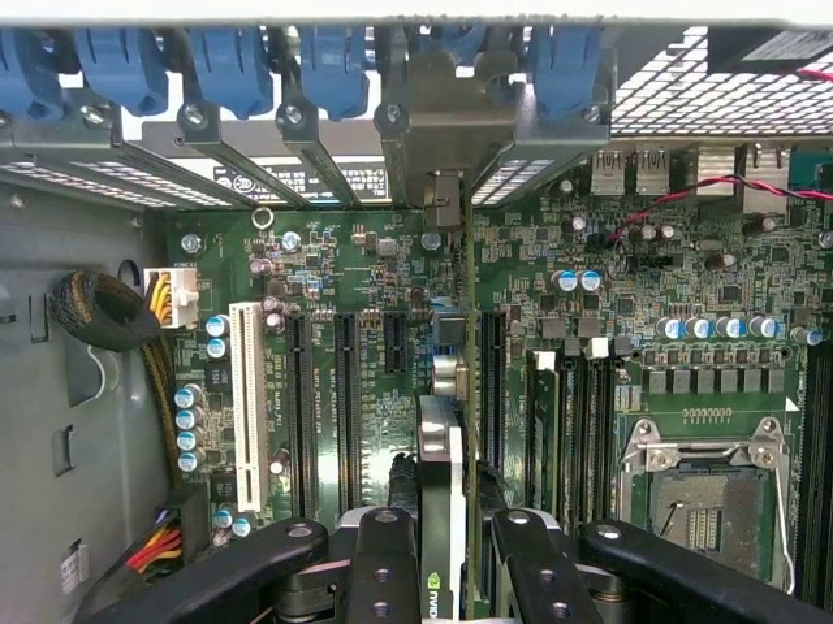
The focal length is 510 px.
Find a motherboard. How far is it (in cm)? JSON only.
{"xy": [641, 364], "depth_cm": 22.1}
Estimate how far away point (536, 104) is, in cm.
10.2
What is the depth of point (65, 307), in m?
0.150
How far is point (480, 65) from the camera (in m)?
0.099
